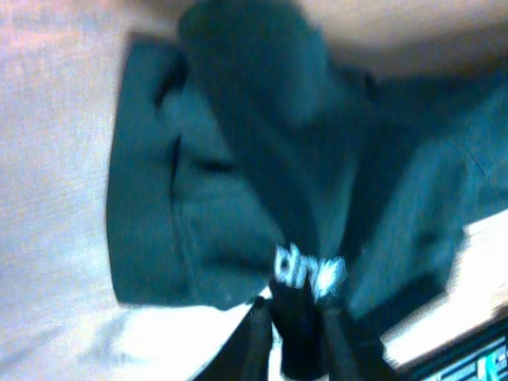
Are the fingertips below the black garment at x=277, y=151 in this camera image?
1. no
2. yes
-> 2.
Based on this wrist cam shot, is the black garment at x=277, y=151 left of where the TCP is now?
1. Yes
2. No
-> 1.
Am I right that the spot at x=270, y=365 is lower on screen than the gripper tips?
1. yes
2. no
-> 1.
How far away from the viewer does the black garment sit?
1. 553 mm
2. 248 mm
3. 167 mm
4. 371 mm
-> 2.
